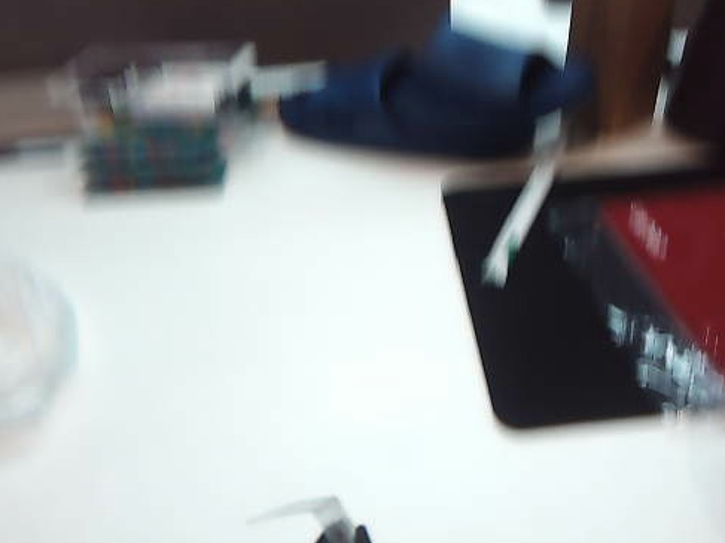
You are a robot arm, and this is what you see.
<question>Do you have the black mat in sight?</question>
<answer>Yes.</answer>
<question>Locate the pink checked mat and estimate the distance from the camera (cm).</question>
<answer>No pink checked mat in view, so I can't say.</answer>
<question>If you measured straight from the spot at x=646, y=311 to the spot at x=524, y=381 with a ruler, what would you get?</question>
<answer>10.3 cm.</answer>
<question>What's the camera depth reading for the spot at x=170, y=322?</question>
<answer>49.1 cm.</answer>
